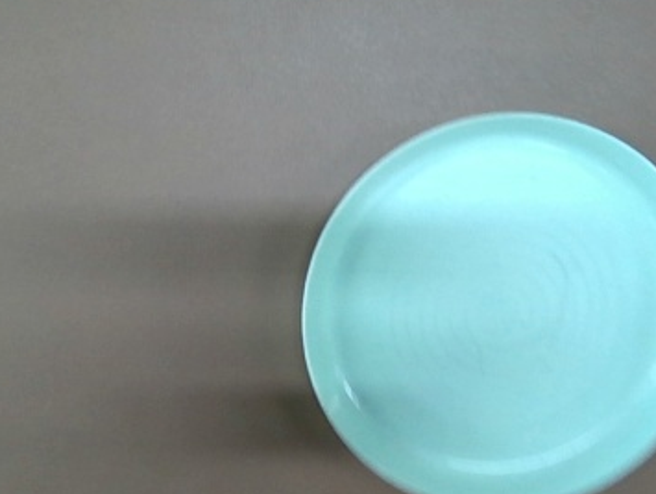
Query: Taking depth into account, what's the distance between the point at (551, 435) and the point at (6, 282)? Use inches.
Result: 10.9 inches
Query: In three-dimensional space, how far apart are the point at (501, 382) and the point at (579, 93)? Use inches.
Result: 5.4 inches
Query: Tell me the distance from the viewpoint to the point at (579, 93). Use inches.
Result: 12.8 inches
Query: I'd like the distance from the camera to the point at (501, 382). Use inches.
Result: 13.5 inches
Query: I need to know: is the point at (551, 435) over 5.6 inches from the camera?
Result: yes
